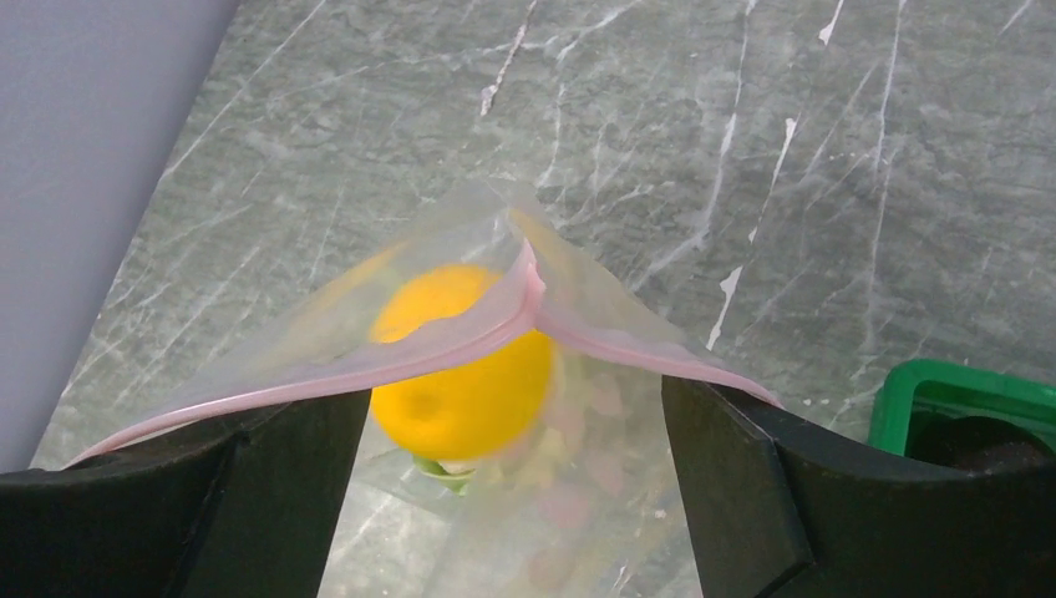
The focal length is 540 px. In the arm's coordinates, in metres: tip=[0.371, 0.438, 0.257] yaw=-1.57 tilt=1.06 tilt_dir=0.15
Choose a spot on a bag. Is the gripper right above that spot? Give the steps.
Bag: pixel (541, 501)
Where the gripper would land: (617, 381)
Gap right in the picture ≈ -0.055 m
Gap up in the picture ≈ -0.084 m
Picture right, in the arm's axes = (cos(yaw), sin(yaw)) = (cos(-1.57), sin(-1.57)) = (0.001, -1.000)
Picture up, in the arm's axes = (-sin(yaw), cos(yaw)) = (1.000, 0.001)
Move = gap right · picture right + gap up · picture up = -0.055 · (0.001, -1.000) + (-0.084) · (1.000, 0.001) = (-0.084, 0.055) m
Goal = tip + move = (0.371, 0.438) + (-0.084, 0.055) = (0.287, 0.493) m
Distance to move = √((-0.084)² + 0.055²) = 0.100 m
Lined up (within 0.02 m)? 0.100 ≥ 0.02, so no
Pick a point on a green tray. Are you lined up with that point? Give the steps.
Green tray: pixel (933, 389)
Where the gripper would land: (617, 381)
Gap right in the picture ≈ 0.182 m
Gap up in the picture ≈ -0.006 m
Picture right, in the arm's axes = (cos(yaw), sin(yaw)) = (cos(-1.57), sin(-1.57)) = (0.001, -1.000)
Picture up, in the arm's axes = (-sin(yaw), cos(yaw)) = (1.000, 0.001)
Move = gap right · picture right + gap up · picture up = 0.182 · (0.001, -1.000) + (-0.006) · (1.000, 0.001) = (-0.006, -0.182) m
Goal = tip + move = (0.371, 0.438) + (-0.006, -0.182) = (0.365, 0.256) m
Distance to move = √((-0.006)² + (-0.182)²) = 0.182 m
Lined up (within 0.02 m)? 0.182 ≥ 0.02, so no
